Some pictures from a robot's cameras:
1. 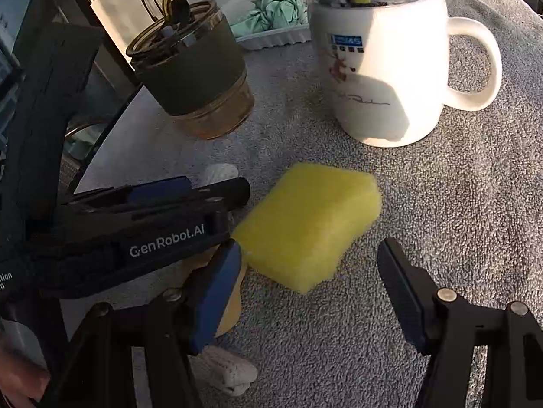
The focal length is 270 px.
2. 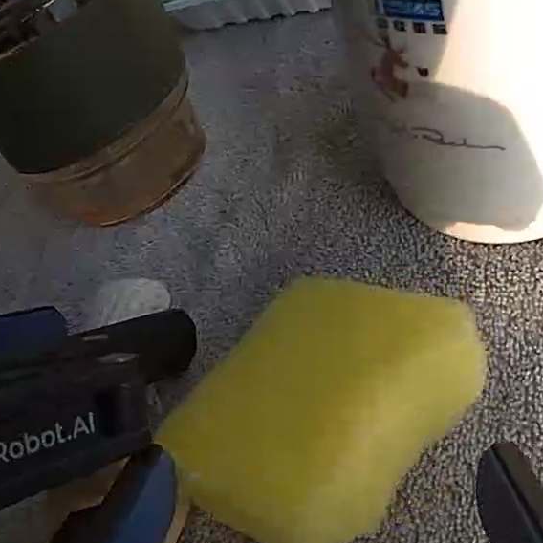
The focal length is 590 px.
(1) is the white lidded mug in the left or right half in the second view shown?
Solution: right
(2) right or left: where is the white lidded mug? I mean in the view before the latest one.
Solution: right
